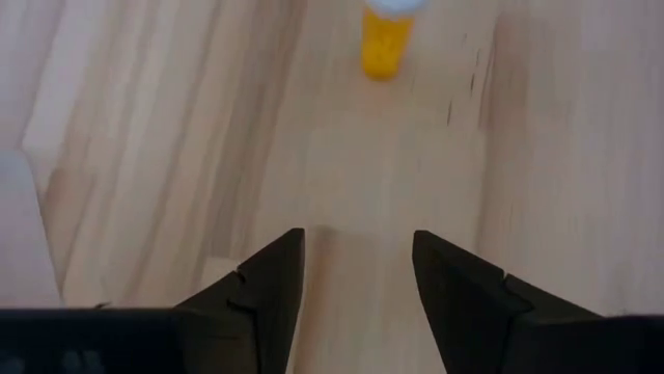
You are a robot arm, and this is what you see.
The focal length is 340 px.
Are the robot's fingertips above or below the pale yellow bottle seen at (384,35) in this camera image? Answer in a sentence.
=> The robot's fingertips appear below the pale yellow bottle seen at (384,35) in the camera image.
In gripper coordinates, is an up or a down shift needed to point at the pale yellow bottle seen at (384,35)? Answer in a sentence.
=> In gripper coordinates, pointing straight at the pale yellow bottle seen at (384,35) requires the gripper to move up.
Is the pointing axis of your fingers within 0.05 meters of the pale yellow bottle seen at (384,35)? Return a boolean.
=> false
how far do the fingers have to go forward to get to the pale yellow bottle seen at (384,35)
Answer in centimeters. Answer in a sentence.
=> Depth-wise, along the approach, the pale yellow bottle seen at (384,35) lies in front of the fingers by 6.9 centimeters.
